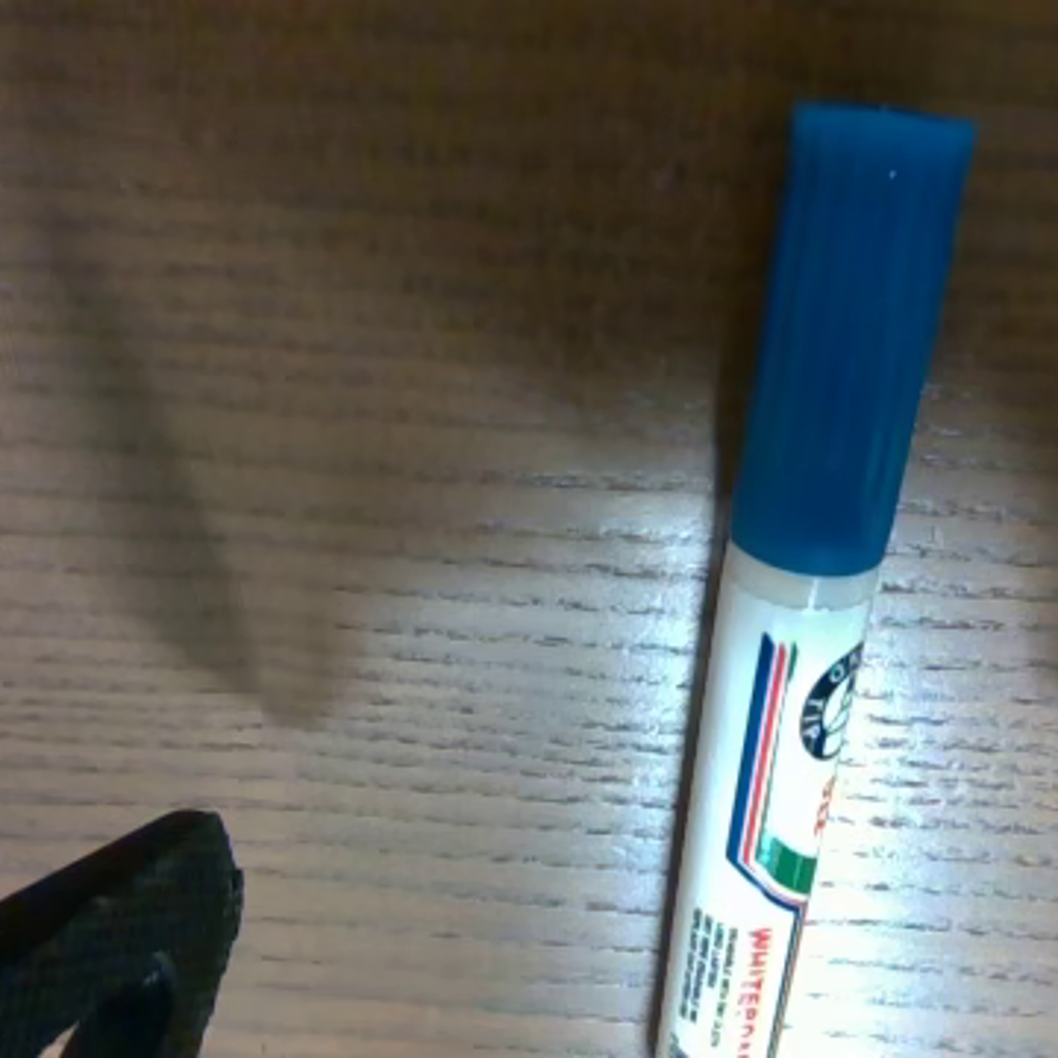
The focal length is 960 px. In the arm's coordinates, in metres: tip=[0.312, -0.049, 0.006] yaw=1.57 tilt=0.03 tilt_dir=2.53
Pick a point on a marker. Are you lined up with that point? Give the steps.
Marker: pixel (880, 160)
Where the gripper would land: (658, 748)
Offset right in the picture ≈ 0.017 m
Offset up in the picture ≈ 0.066 m
Picture right, in the arm's axes = (cos(yaw), sin(yaw)) = (cos(1.57), sin(1.57)) = (0.001, 1.000)
Picture up, in the arm's axes = (-sin(yaw), cos(yaw)) = (-1.000, 0.001)
Move = offset right × picture right + offset up × picture up = 0.017 × (0.001, 1.000) + 0.066 × (-1.000, 0.001) = (-0.066, 0.017) m
Target = tip + move = (0.312, -0.049) + (-0.066, 0.017) = (0.246, -0.032) m
Length of the move = √((-0.066)² + 0.017²) = 0.068 m
Lined up (within 0.02 m)? 0.068 ≥ 0.02, so no
